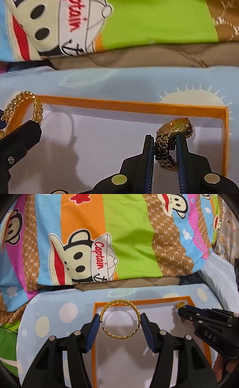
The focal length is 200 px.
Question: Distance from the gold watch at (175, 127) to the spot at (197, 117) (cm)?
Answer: 2.5 cm

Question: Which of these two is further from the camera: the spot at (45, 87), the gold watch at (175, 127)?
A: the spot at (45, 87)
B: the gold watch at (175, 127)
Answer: A

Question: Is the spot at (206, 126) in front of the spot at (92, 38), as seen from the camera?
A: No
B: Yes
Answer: B

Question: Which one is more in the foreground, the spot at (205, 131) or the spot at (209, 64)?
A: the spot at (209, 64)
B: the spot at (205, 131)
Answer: B

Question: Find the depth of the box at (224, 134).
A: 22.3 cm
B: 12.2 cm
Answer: B

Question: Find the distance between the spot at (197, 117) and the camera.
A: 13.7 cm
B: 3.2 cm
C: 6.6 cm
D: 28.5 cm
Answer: A

